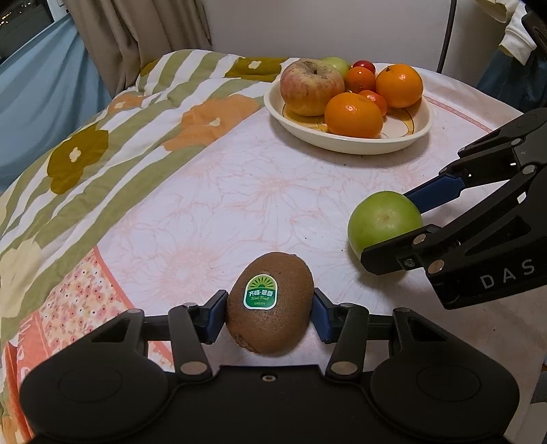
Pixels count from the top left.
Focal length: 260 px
**Question:** Is the surface at (99,311) located more distant from the camera compared to the surface at (264,85)? Yes or no?
**Answer:** No.

**Question:** In this image, is the surface at (137,344) over 11cm away from the camera? Yes or no?
**Answer:** No.

**Question:** Could you figure out which of the surface at (381,242) and the surface at (329,119) is farther away?
**Answer:** surface at (329,119)

**Question:** How far off is the surface at (297,360) from whoever took this picture in centimetres? Digits only.
**Answer:** 14.7

**Question:** In this picture, how far from the camera is the surface at (130,317) in centimetres? Digits only.
**Answer:** 8.7

